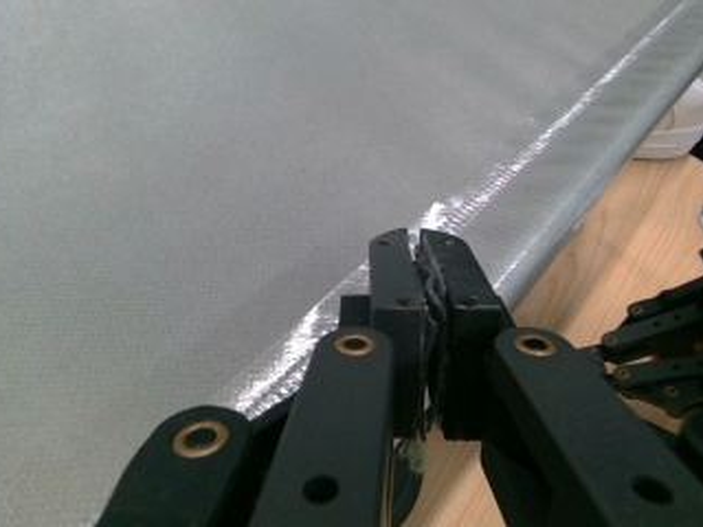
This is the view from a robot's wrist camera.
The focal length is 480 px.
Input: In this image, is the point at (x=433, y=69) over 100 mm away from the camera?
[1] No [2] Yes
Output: [2]
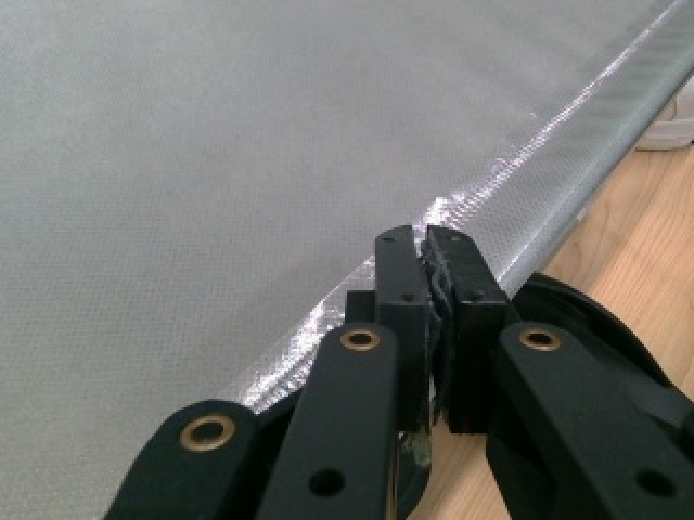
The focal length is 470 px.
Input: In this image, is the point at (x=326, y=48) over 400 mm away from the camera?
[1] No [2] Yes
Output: [1]
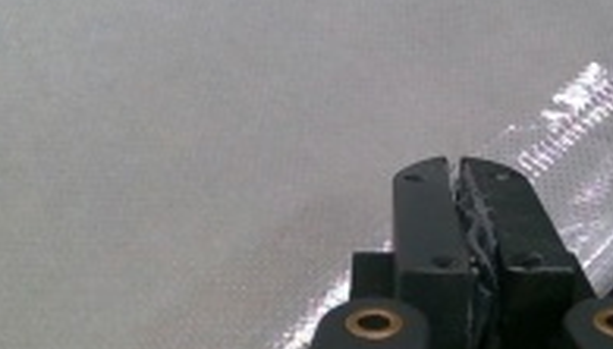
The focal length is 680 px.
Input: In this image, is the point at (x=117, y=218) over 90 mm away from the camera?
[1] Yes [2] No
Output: [1]
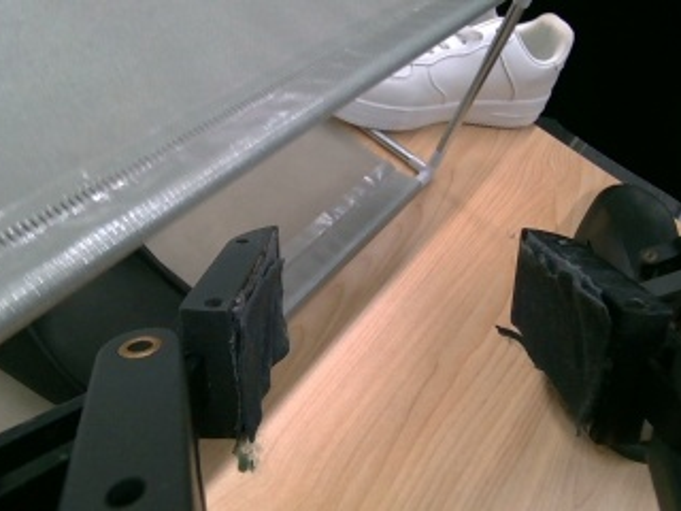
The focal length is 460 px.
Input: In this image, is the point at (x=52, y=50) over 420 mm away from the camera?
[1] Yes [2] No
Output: [2]
